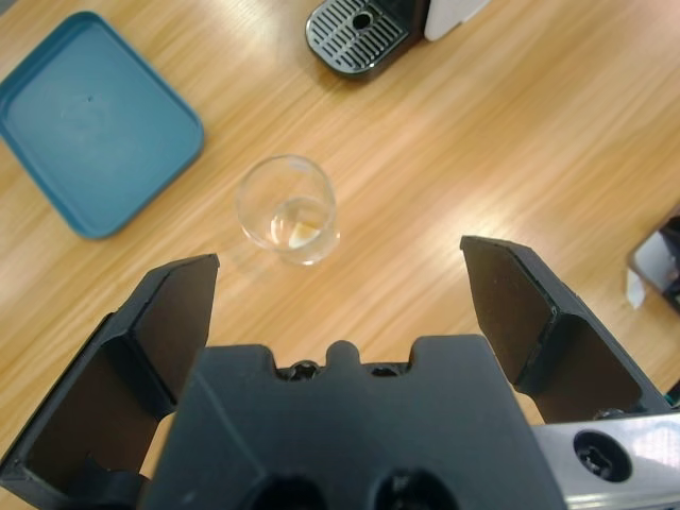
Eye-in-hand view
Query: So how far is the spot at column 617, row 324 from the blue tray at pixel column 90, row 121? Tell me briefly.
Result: Somewhere around 553 millimetres.
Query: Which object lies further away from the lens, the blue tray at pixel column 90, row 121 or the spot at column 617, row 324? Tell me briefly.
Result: The more distant is the blue tray at pixel column 90, row 121.
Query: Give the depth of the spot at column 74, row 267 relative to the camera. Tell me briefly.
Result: 315 millimetres from the camera.
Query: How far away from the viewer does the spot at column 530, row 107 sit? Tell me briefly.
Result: 302 millimetres or so.
